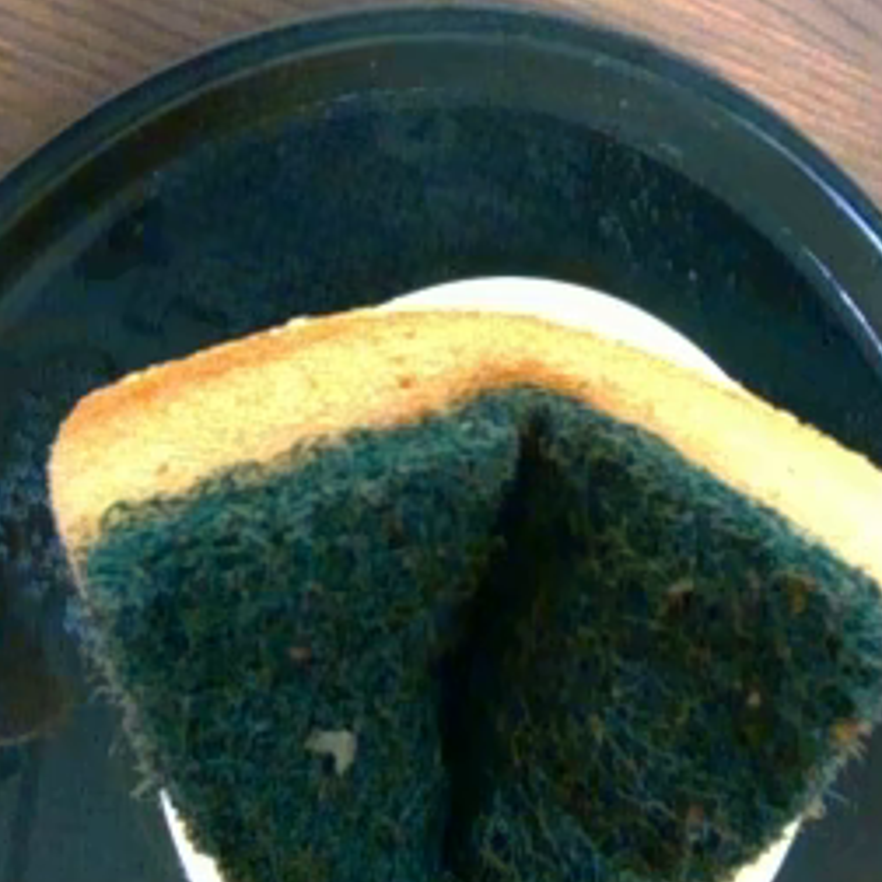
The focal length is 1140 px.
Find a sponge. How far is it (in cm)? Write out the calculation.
Location: (512, 596)
Edges: (151, 776), (806, 428)
Size in pixels = sqrt((806 - 151)^2 + (776 - 428)^2) = 742 px
Real size ≈ 4.7 cm
Depth = focal length * real size / size in pixels = 1140 * 4.7 / 742 = 7.2 cm
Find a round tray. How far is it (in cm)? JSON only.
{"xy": [397, 152], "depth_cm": 28.7}
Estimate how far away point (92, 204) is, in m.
0.25
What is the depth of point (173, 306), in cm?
26.0
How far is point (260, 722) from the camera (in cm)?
6.7
